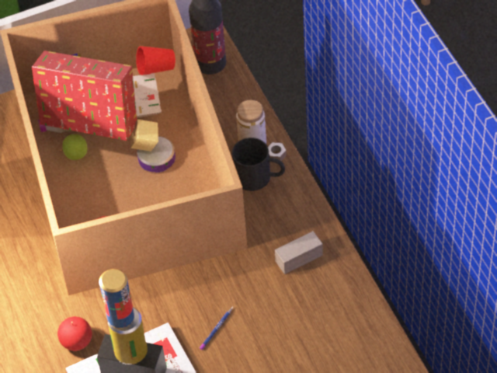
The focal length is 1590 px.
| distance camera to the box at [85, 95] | 3.50 meters |
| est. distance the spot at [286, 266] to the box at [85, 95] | 0.58 meters |
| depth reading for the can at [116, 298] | 3.00 meters |
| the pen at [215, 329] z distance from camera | 3.34 meters |
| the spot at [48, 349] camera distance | 3.34 meters |
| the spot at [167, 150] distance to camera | 3.60 meters |
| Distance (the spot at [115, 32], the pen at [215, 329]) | 0.78 meters |
